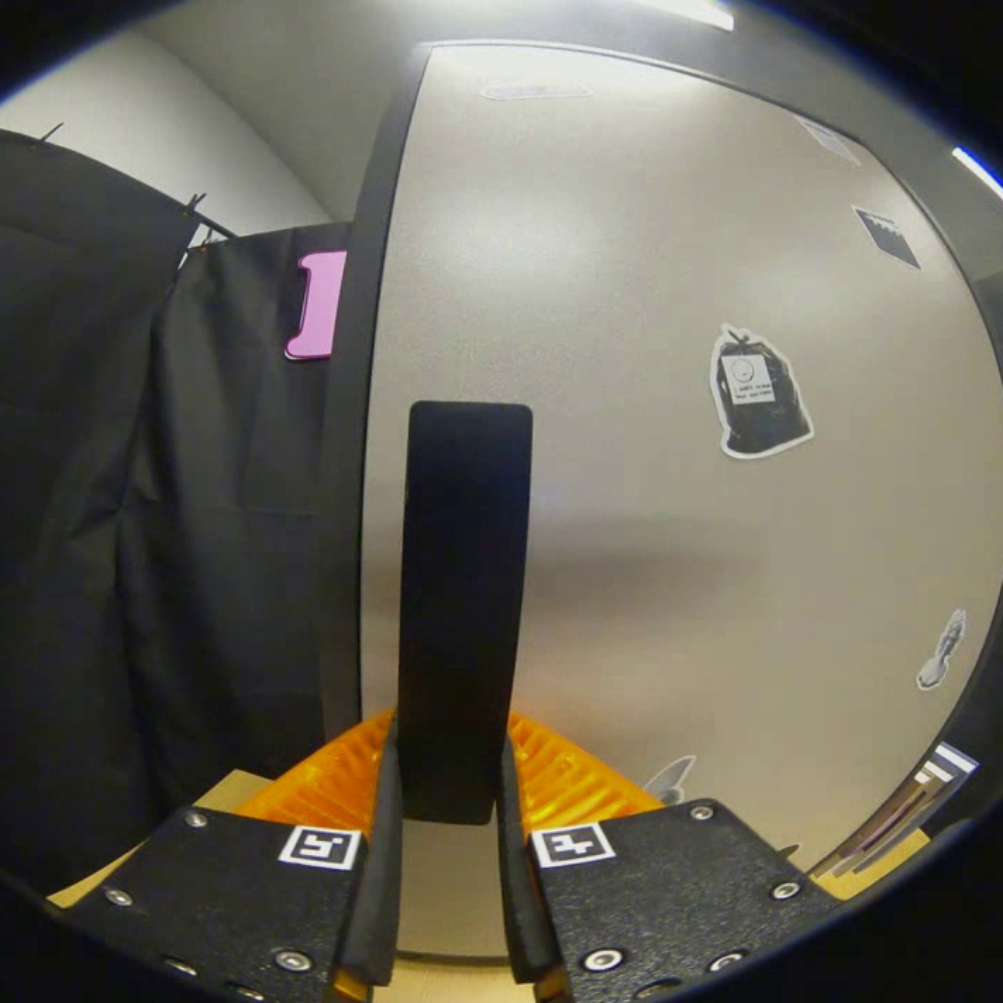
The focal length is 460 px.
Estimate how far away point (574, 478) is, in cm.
14.4
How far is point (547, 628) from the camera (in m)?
0.147
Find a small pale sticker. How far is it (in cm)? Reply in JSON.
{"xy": [747, 371], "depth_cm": 13.7}
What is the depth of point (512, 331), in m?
0.143
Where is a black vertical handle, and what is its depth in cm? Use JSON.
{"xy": [465, 434], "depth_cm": 10.8}
